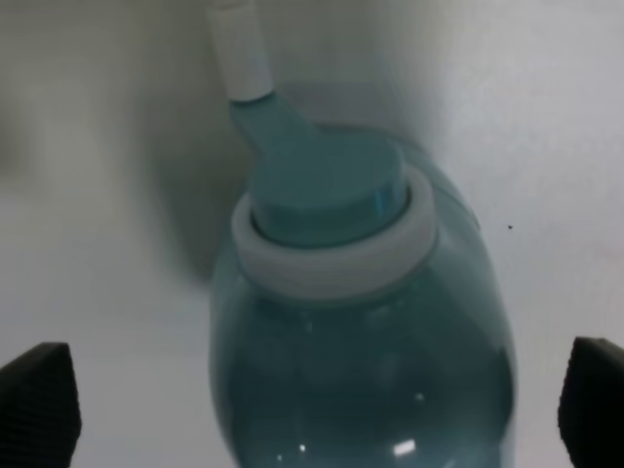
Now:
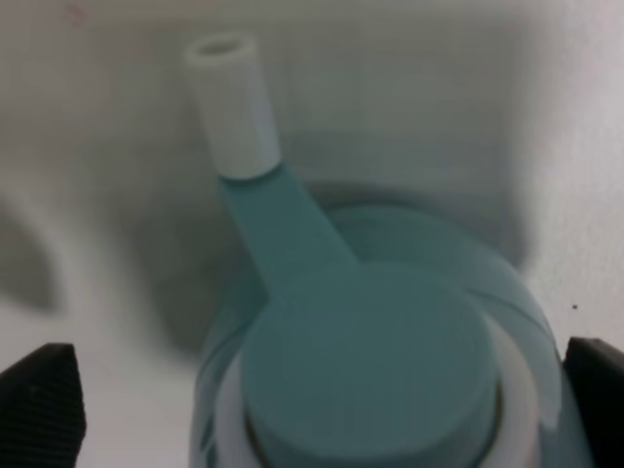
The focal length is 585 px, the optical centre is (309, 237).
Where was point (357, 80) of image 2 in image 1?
[333, 40]
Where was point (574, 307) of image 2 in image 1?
[509, 227]
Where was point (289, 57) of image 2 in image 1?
[284, 24]
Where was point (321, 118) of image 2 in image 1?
[308, 70]
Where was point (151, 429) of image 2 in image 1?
[179, 344]
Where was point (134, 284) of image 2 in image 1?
[169, 209]
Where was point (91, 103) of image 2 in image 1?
[144, 61]
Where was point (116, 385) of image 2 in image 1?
[152, 302]
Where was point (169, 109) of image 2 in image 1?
[199, 65]
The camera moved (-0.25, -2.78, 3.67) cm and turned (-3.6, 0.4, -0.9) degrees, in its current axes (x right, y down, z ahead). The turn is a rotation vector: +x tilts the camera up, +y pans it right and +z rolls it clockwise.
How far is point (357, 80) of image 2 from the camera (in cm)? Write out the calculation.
Match in image 1: (333, 40)
Lens distortion: small
With the camera's turn undone = (333, 40) rotated by (3.6, -0.4, 0.9) degrees = (333, -1)
Disparity in y = -1 - 80 = -81 px
Pixels from centre = -1 - 237 = -238 px
Depth = (focal length * move down - pixels from centre * move ahead) / disparity = (585 * (-2.78) - (-238) * 3.67) / (-81) = (-1626.3 - (-873.46)) / (-81) = -752.84 / (-81) = 9.3 cm
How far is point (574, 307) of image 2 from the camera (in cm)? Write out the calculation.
Match in image 1: (509, 227)
Lens distortion: small
With the camera's turn undone = (509, 227) rotated by (3.6, -0.4, 0.9) degrees = (505, 193)
Disparity in y = 193 - 307 = -114 px
Pixels from centre = 193 - 237 = -44 px
Depth = (focal length * move down - pixels from centre * move ahead) / disparity = (585 * (-2.78) - (-44) * 3.67) / (-114) = (-1626.3 - (-161.48)) / (-114) = -1464.82 / (-114) = 12.8 cm
